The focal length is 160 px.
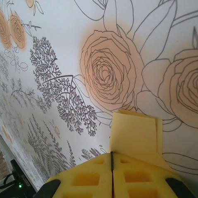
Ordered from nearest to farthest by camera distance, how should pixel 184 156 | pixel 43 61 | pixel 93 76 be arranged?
pixel 184 156 → pixel 93 76 → pixel 43 61

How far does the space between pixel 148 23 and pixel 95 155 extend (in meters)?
0.088

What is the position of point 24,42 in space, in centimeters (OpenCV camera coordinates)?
(-6.1, -4.6, 13.6)

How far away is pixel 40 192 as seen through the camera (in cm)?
5.6

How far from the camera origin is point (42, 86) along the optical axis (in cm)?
13.8

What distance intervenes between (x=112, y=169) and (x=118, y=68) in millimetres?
44

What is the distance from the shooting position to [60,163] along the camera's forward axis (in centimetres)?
17.3

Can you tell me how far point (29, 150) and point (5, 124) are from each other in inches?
5.46

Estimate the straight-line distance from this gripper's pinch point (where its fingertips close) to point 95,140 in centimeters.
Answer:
1.7

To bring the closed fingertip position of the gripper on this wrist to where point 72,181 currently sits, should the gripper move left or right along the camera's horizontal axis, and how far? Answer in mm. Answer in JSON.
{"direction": "left", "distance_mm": 18}

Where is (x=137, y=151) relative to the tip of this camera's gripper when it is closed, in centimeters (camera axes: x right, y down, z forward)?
(1.1, -1.1, -1.7)

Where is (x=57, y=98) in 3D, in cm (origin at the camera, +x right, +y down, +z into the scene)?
(-3.1, -0.1, 12.4)

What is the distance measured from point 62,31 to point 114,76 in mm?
43

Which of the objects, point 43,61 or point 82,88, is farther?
point 43,61

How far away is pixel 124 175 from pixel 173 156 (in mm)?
22

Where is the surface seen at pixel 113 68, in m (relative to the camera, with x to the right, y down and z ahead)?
(0.007, -0.013, 0.071)

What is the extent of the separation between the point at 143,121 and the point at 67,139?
8.6 cm

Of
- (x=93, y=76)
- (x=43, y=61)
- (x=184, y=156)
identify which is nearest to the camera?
(x=184, y=156)

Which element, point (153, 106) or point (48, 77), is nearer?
point (153, 106)

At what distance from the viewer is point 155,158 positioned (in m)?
0.070

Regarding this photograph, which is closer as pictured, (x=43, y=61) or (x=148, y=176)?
(x=148, y=176)

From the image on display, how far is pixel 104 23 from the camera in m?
0.067

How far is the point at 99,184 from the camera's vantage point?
2.33 inches

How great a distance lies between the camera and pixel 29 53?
13.5cm

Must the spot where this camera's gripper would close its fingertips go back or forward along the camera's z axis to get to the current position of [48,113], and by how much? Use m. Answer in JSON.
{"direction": "forward", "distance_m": 0.056}

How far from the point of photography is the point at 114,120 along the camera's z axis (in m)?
0.081

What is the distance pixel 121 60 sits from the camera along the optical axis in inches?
2.61
